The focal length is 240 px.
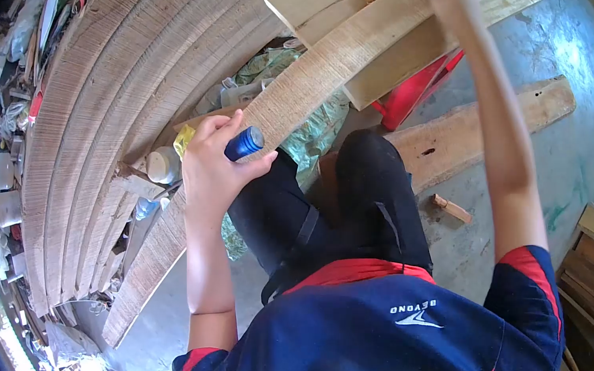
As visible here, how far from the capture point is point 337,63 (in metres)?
0.286

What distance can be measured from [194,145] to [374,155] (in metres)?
0.443

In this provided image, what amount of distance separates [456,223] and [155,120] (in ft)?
3.570

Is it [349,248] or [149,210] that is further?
[149,210]

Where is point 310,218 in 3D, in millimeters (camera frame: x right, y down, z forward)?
(30, 71, 528)

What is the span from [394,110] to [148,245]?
2.151 feet

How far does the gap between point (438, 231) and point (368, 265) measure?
483mm

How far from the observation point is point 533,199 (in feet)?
0.621

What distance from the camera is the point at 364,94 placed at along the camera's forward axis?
30.3 centimetres

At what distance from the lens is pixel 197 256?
296mm

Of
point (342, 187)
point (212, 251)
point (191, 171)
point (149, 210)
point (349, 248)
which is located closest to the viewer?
point (191, 171)

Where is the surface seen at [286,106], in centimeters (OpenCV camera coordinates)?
(-1.6, -10.2, 30.4)

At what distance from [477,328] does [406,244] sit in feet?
1.025

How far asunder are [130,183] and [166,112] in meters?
0.285

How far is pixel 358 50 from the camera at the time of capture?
0.278 metres

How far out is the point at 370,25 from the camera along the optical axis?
0.270m

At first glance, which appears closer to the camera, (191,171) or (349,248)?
(191,171)

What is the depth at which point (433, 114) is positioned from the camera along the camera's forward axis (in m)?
0.747

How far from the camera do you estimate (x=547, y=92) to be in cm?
55.4

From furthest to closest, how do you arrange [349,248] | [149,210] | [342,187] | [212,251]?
1. [149,210]
2. [342,187]
3. [349,248]
4. [212,251]

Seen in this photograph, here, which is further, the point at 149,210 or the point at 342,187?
the point at 149,210

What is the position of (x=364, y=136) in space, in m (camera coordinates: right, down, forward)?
(0.176, -0.129, 0.613)

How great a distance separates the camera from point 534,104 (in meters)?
0.589
